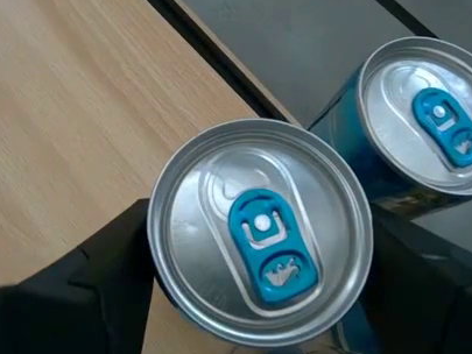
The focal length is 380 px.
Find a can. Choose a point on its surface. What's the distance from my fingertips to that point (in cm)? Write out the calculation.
Where the fingertips would meet: pixel (251, 223), depth ≈ 10.9 cm
Can: pixel (259, 219), depth ≈ 8.9 cm
Forward = object depth − fingertip depth = 8.9 − 10.9 = -2.0 cm
Right of the fingertips ≈ 0.0 cm
Down from the fingertips ≈ -0.4 cm
Straight-line distance = √(forward² + right² + down²) = √((-2.0)² + 0.0² + (-0.4)²) = 2.0 cm
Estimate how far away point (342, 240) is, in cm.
8.9
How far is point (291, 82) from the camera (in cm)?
133.7
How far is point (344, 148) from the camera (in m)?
0.118
